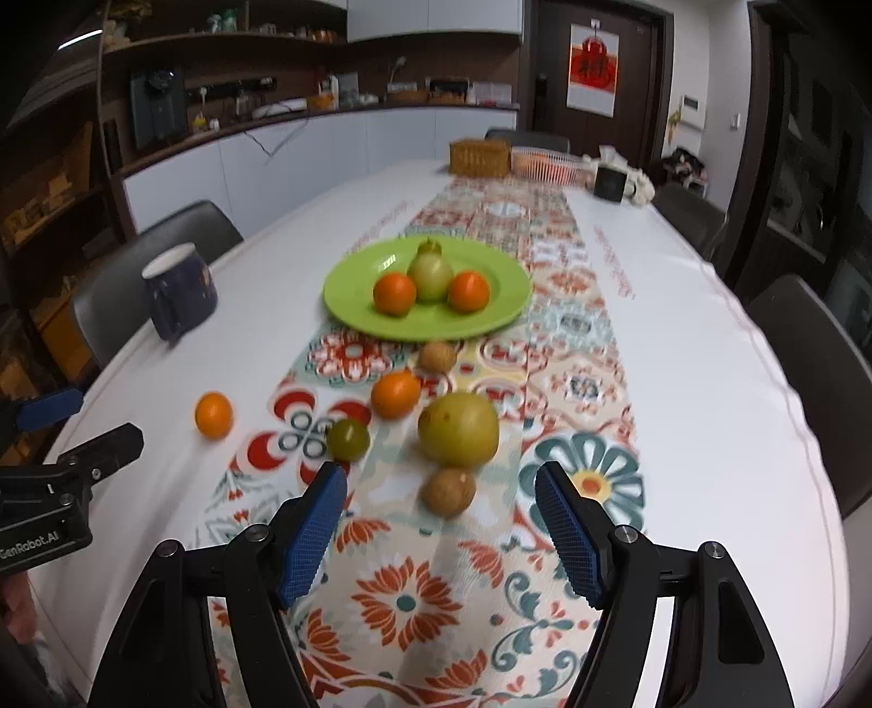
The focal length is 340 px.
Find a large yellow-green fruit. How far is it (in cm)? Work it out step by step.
Location: (458, 428)
Edges: (418, 430), (498, 430)
Span in the image = 498 - 418 = 80 px
Actual span ~ 4.6 cm
Depth = focal length * actual span / span in the image = 340 * 4.6 / 80 = 19.5 cm
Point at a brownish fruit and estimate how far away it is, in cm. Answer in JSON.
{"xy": [449, 493], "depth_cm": 17.4}
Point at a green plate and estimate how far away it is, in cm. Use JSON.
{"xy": [349, 284], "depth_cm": 34.6}
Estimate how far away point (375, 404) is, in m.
0.227
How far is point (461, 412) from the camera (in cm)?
18.4
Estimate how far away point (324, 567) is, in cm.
16.0
